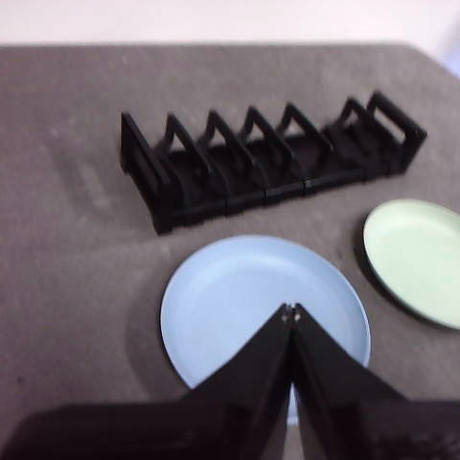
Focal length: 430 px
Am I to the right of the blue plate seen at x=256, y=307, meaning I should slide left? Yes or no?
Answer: Yes
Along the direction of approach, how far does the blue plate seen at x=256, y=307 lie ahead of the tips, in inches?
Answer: 11.1in
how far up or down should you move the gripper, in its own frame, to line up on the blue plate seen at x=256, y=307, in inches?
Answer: Down: 6.2in
